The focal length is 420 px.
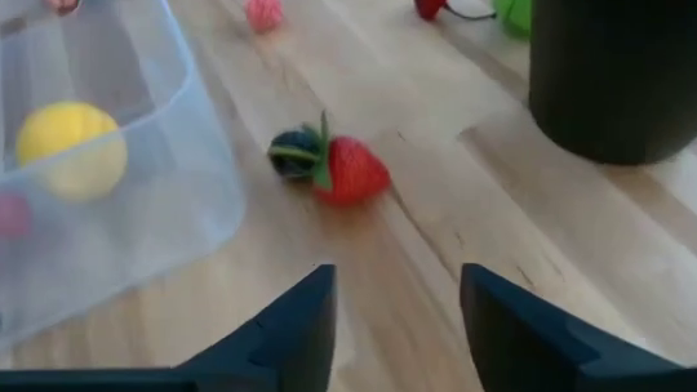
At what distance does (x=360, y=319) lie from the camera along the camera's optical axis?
0.558 feet

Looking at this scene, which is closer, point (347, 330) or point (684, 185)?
point (347, 330)

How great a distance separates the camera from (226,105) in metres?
0.26

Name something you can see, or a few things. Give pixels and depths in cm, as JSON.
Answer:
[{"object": "strawberry", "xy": [355, 172], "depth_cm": 19.3}, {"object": "plant pot", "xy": [635, 54], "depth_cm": 15.6}]

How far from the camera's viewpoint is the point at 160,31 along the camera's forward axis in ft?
1.02

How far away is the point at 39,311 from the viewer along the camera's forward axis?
0.617 feet

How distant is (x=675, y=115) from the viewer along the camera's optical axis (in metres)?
0.18

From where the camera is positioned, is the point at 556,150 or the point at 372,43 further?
the point at 372,43

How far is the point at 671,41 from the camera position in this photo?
0.487 ft

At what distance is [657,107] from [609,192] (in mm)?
42

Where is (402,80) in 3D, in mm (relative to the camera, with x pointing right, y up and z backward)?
(32, 69, -254)

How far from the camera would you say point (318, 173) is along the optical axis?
196 mm

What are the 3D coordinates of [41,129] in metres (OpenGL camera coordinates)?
(-0.138, 0.030, -0.194)

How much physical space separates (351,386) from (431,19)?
239 mm

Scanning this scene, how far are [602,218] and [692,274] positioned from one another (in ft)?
0.13

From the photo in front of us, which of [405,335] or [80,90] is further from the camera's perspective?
[80,90]

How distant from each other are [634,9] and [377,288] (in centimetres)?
14.0

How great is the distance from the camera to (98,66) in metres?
0.29
